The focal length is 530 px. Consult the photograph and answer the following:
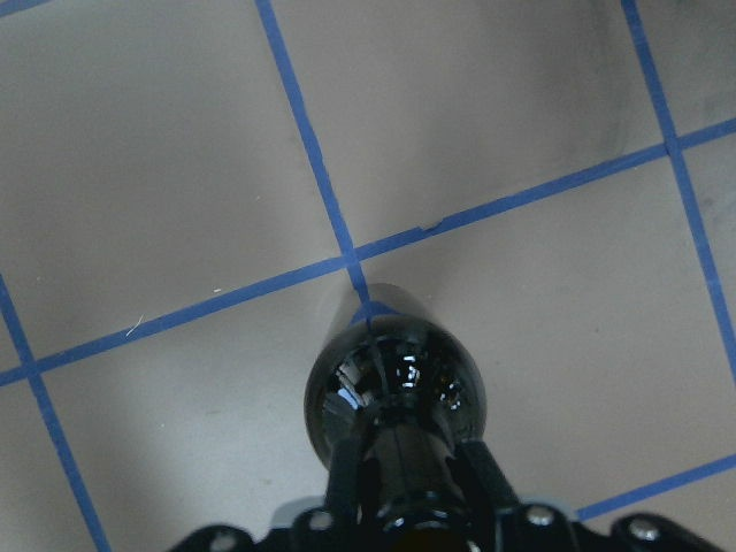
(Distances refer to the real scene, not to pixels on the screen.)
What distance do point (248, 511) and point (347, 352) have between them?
246mm

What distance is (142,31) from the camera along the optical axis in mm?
362

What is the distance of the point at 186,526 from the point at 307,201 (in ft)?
0.83

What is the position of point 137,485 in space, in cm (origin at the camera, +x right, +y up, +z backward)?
(-17.2, -15.5, -38.5)

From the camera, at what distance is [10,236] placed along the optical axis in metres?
0.37

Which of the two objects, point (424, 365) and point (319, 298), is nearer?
point (424, 365)

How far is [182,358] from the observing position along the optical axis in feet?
1.24

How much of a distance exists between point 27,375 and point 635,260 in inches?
17.46

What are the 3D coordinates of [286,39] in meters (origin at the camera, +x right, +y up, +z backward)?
(-0.060, 0.160, -0.365)

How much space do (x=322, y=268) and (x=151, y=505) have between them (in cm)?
21.4

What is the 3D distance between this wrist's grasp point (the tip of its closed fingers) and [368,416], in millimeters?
30

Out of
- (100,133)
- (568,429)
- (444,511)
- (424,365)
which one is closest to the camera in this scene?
(444,511)

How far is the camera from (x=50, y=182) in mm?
367

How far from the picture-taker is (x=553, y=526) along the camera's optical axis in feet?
0.36

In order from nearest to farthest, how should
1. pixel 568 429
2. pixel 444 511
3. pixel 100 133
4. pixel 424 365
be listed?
pixel 444 511, pixel 424 365, pixel 100 133, pixel 568 429

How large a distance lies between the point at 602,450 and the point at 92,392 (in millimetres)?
373

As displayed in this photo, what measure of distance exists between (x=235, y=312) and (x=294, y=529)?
11.09 inches

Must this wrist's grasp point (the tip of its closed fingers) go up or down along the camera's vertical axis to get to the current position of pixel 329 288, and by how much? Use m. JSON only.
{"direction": "up", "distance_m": 0.049}

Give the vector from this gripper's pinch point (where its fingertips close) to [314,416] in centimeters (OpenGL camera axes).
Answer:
(-3.4, 0.4, -4.8)

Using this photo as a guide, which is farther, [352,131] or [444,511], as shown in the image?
[352,131]

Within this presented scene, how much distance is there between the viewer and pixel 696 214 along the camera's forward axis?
15.04 inches

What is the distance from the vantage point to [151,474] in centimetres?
38.4

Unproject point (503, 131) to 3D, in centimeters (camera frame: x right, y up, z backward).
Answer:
(9.0, 9.9, -37.4)

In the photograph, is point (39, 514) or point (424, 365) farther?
point (39, 514)

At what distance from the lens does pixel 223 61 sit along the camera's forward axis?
365mm

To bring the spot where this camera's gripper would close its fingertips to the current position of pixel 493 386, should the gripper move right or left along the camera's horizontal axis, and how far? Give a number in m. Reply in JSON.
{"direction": "right", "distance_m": 0.076}

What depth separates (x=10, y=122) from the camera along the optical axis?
36.4 cm
